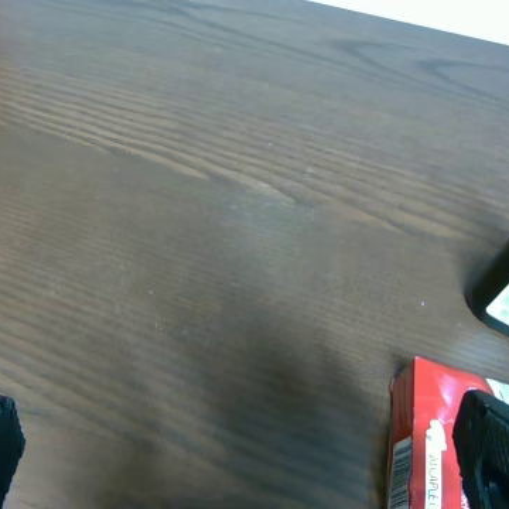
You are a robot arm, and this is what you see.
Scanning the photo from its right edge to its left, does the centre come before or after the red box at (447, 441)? after
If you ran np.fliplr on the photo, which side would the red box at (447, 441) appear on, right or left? left
